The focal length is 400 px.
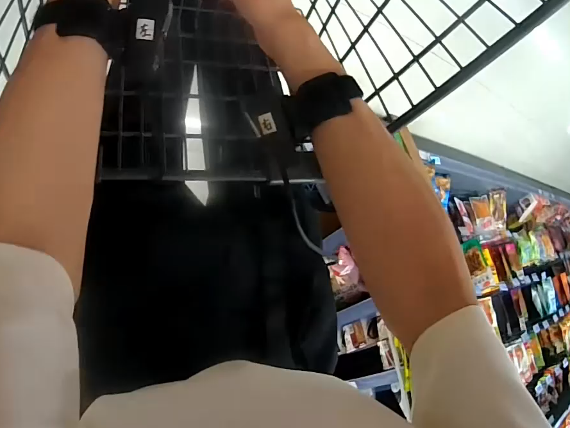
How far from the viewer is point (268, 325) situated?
0.50m

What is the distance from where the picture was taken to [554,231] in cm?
299.1

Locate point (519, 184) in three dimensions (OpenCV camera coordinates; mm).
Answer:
(1639, -162, 2379)

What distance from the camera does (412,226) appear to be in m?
0.28

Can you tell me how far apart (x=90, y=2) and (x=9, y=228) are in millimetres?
170

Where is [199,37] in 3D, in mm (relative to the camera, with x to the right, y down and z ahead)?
(-108, -230, 470)

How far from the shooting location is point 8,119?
0.19 meters

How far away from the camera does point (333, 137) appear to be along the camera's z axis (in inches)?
12.15

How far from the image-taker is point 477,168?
209.3cm

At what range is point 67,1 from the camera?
0.22 m

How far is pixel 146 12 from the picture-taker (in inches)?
16.88

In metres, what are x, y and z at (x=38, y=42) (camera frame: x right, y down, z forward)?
(-0.166, -0.116, 0.211)

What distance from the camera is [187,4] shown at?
1.529 ft
